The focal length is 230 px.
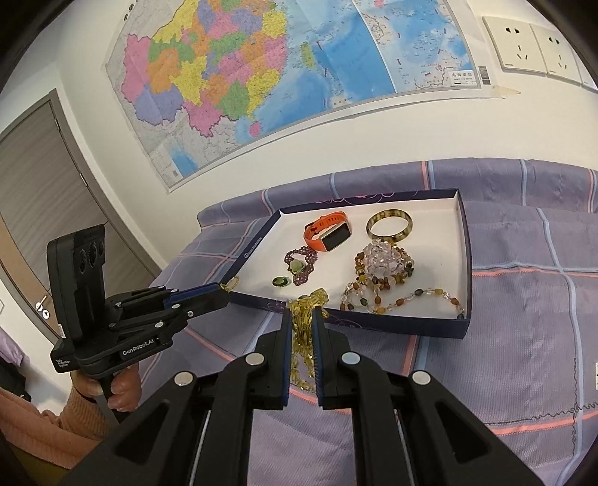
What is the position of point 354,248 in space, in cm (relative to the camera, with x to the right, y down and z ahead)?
(6.9, -1.3, 28.3)

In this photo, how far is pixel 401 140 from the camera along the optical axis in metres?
0.30

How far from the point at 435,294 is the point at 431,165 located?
21.0cm

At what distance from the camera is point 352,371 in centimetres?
6.8

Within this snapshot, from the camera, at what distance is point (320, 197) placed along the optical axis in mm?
418

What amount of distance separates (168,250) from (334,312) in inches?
49.50

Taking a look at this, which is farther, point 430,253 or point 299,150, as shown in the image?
point 299,150

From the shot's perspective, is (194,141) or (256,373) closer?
(256,373)

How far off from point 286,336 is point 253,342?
0.17m

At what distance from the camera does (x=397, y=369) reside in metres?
0.16

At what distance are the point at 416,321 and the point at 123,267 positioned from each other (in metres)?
1.56

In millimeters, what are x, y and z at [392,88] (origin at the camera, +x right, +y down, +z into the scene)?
(133, -245, 244)

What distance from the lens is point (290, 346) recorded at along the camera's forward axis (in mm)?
89

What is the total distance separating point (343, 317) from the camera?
19.7cm

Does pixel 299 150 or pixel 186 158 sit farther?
pixel 186 158

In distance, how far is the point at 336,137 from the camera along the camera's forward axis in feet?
1.14

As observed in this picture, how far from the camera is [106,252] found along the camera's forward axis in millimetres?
1049
